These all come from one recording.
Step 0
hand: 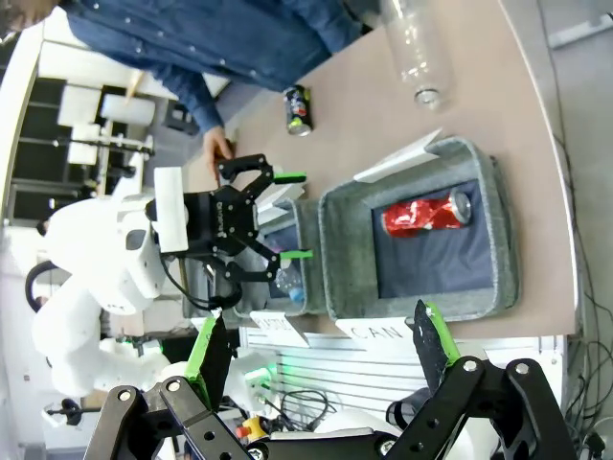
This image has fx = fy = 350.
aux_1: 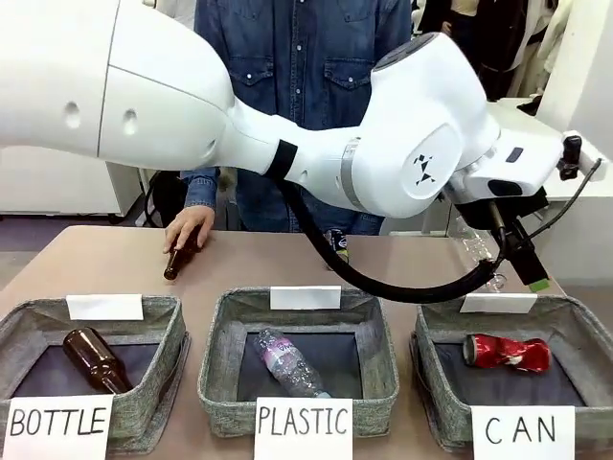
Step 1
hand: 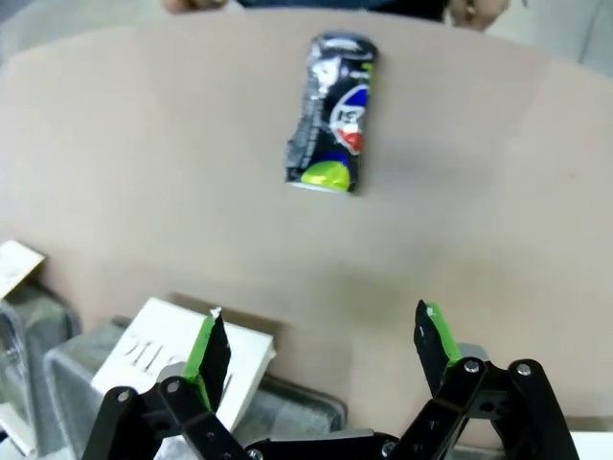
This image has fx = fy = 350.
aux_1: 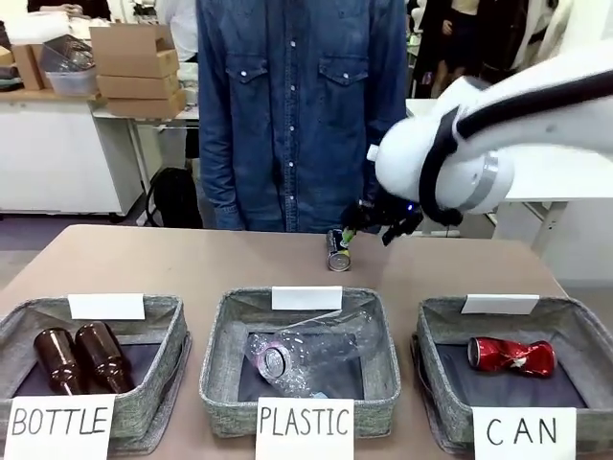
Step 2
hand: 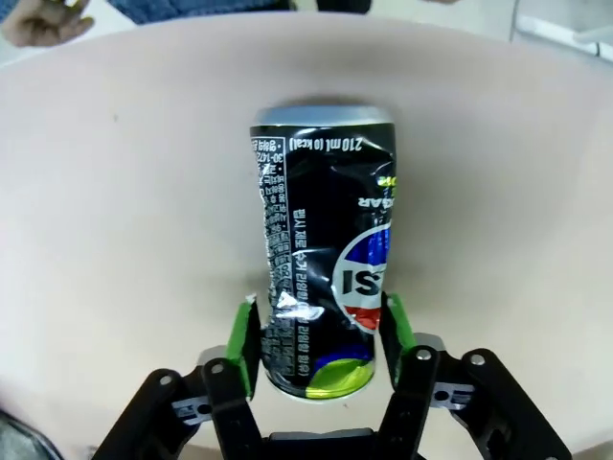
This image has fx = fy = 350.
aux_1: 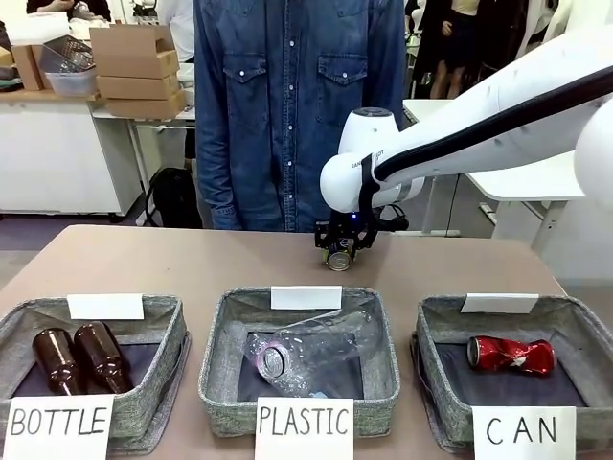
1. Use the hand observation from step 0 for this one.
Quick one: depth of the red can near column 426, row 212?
That's 48.3 cm.
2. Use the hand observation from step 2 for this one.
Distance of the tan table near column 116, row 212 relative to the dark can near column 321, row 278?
Roughly 12.0 cm.
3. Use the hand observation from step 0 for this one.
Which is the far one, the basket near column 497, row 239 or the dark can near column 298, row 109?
My answer is the dark can.
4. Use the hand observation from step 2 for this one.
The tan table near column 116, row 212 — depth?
Maybe 16.7 cm.
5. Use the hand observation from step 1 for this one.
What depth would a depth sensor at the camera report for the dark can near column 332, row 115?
Maybe 22.0 cm.
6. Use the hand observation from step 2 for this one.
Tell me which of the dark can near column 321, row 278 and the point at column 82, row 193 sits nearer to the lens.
It looks like the dark can near column 321, row 278 is nearer.
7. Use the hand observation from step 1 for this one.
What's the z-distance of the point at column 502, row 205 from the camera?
I'd say 22.7 cm.
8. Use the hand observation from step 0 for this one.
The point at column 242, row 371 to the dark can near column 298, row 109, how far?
Around 78.7 cm.
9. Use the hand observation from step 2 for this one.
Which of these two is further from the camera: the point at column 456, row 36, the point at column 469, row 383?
I think the point at column 456, row 36.
